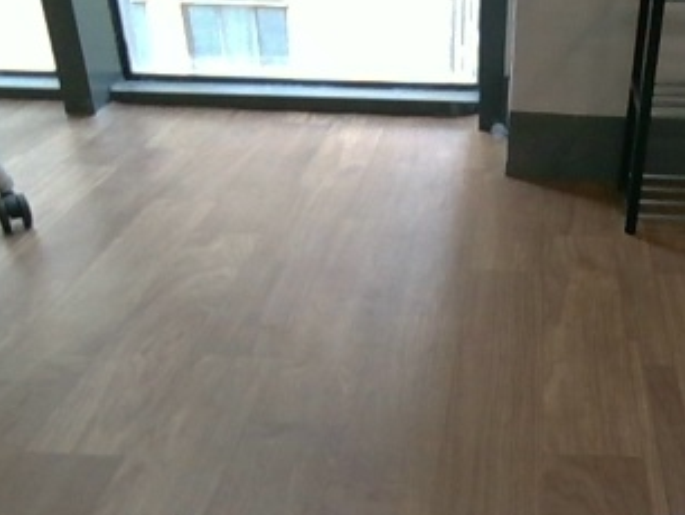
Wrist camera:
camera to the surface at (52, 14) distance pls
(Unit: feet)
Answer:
6.3
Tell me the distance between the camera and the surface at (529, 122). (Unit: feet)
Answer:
4.8
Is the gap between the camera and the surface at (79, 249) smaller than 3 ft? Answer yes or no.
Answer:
no
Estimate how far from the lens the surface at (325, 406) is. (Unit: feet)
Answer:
3.1
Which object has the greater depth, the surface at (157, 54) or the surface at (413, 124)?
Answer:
surface at (157, 54)
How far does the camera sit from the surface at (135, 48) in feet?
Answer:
7.1
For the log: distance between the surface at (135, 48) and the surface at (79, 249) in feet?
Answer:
3.0
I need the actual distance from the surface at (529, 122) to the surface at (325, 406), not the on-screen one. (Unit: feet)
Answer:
2.3
